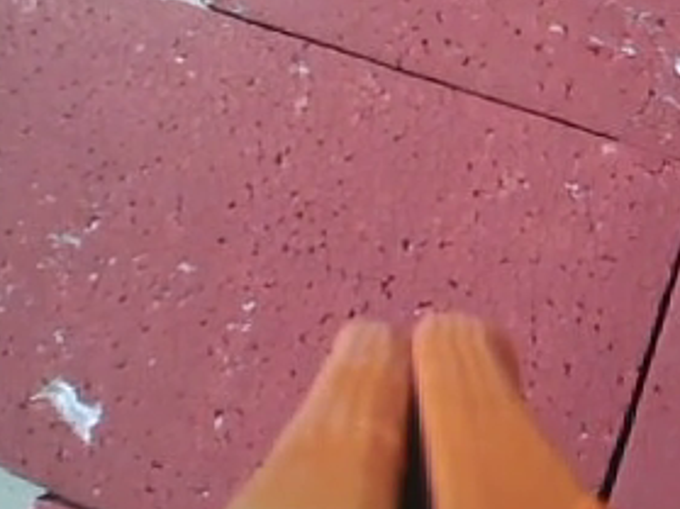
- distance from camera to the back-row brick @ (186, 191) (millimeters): 290
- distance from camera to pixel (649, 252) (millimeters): 264
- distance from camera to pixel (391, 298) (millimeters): 278
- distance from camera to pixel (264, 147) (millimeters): 286
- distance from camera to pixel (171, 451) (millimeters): 291
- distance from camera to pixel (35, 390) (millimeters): 299
